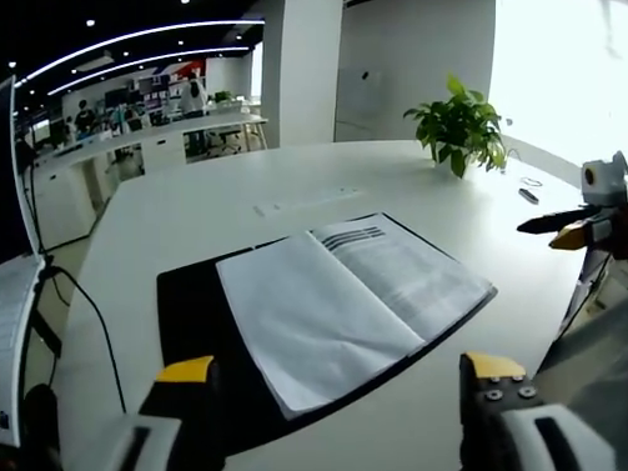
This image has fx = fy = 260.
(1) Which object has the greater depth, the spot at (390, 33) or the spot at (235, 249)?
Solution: The spot at (390, 33)
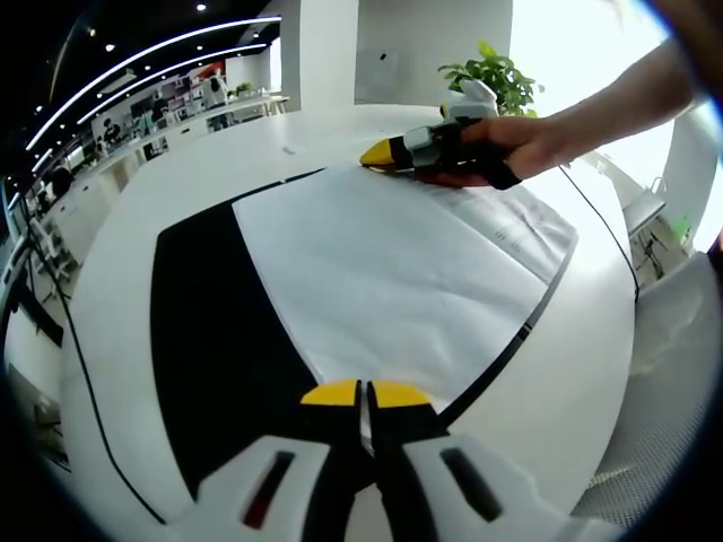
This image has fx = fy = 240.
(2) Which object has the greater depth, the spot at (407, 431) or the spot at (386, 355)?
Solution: The spot at (386, 355)
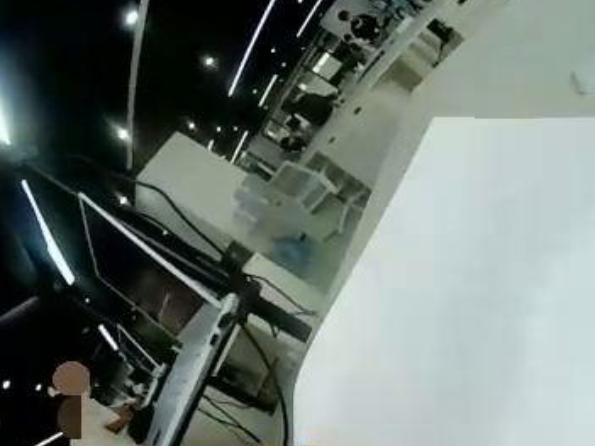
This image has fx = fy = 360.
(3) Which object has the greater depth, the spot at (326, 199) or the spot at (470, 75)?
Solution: The spot at (326, 199)
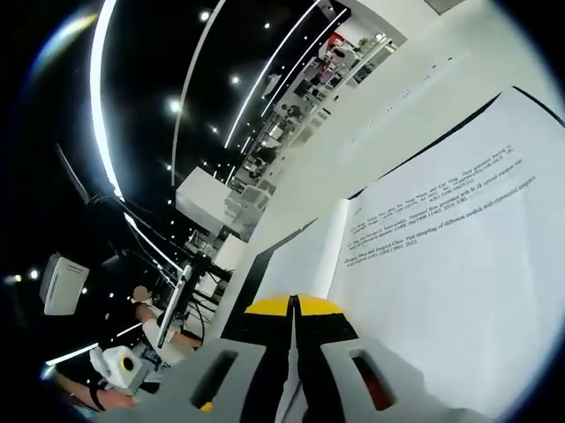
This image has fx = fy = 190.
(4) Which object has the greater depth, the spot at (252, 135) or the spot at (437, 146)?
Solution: The spot at (252, 135)
